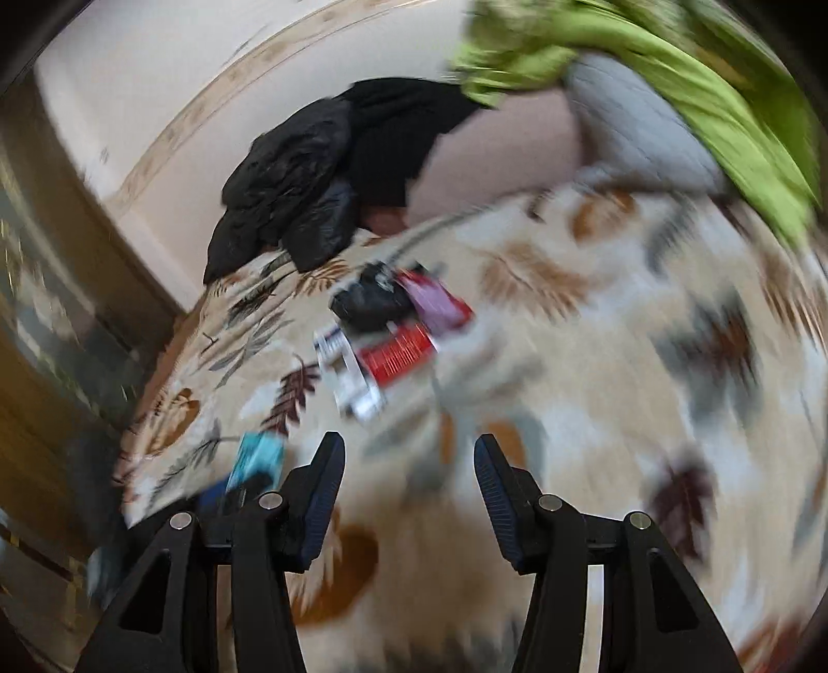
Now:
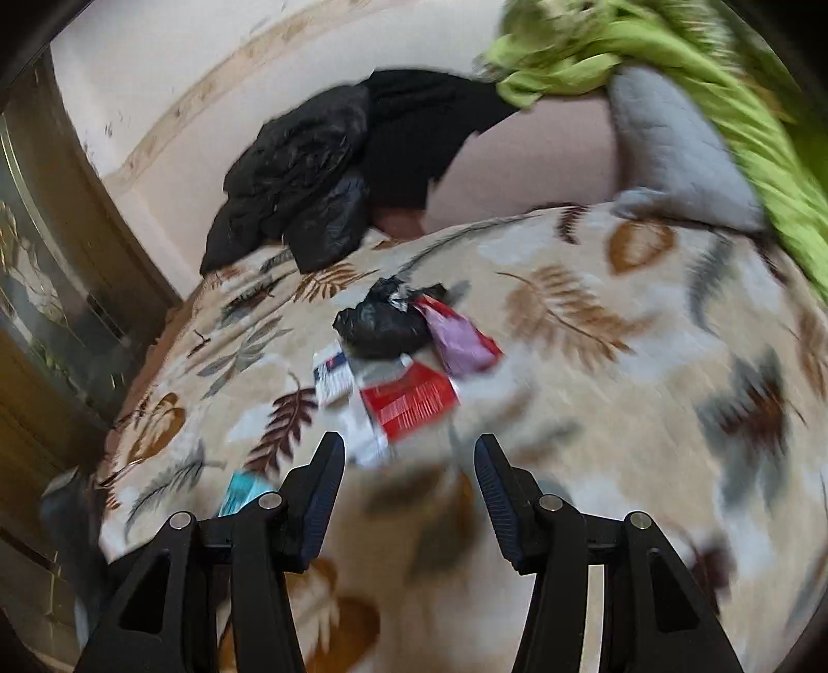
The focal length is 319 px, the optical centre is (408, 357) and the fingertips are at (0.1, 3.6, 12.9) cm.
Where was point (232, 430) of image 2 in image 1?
[244, 407]
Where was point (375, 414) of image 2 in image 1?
[369, 372]
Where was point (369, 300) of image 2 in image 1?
[359, 282]
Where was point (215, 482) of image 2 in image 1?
[230, 455]
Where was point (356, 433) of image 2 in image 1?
[352, 386]
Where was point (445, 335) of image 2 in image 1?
[423, 301]
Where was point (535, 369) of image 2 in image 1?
[505, 326]
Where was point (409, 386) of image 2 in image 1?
[395, 346]
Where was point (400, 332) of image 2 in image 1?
[386, 304]
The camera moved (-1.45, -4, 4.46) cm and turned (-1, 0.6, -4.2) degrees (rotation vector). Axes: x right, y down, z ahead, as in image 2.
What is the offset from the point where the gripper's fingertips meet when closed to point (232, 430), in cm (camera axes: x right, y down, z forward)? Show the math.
In image 1: (244, 407)
Lens distortion: too large to triangulate
Estimated depth ≈ 30.5 cm
Right of the camera ≈ -19.4 cm
Down from the camera ≈ 8.1 cm
Offset = (right, down, depth) − fingertips = (-19.4, 8.1, 30.5) − (0.1, 3.6, 12.9) = (-19.5, 4.5, 17.6) cm
Between the fingers? no
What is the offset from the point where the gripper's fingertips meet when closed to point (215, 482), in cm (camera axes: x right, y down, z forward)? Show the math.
In image 1: (230, 455)
Lens distortion: too large to triangulate
Estimated depth ≈ 27.2 cm
Right of the camera ≈ -20.4 cm
Down from the camera ≈ 13.1 cm
Offset = (right, down, depth) − fingertips = (-20.4, 13.1, 27.2) − (0.1, 3.6, 12.9) = (-20.5, 9.5, 14.3) cm
Between the fingers? no
